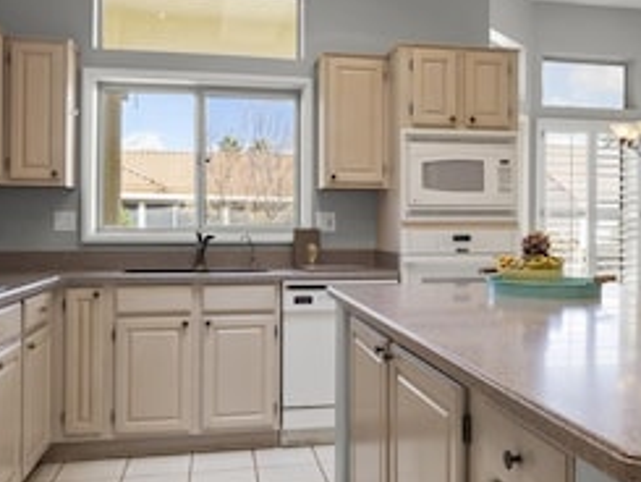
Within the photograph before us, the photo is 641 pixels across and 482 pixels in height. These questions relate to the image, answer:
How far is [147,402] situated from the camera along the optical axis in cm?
388

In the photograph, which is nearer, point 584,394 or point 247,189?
point 584,394

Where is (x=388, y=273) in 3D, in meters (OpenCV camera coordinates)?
(0.40, 0.18, 4.15)

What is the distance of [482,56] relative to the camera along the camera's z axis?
14.2 feet

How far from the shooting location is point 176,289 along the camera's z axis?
12.8ft

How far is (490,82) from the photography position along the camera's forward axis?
433 cm

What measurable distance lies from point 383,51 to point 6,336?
2.87m

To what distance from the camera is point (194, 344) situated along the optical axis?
392 centimetres

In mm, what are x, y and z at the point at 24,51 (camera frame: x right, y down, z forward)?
(-1557, -1015, 4039)

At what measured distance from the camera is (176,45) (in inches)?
180

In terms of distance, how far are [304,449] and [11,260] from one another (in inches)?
78.4

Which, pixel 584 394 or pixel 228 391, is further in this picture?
pixel 228 391

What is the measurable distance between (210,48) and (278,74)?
451 mm

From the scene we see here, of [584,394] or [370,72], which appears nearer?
[584,394]

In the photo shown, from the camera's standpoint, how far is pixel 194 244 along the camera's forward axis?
4.59 meters

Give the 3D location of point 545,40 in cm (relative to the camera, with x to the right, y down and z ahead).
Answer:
(202, -178, 636)

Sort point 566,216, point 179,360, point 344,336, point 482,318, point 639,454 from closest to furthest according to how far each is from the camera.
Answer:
point 639,454
point 482,318
point 344,336
point 179,360
point 566,216

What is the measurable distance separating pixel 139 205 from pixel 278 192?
854mm

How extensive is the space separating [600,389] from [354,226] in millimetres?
3637

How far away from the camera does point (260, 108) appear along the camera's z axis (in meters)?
4.71

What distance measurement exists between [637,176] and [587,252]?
85cm

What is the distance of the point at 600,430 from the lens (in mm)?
868

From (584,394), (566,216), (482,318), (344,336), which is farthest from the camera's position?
(566,216)
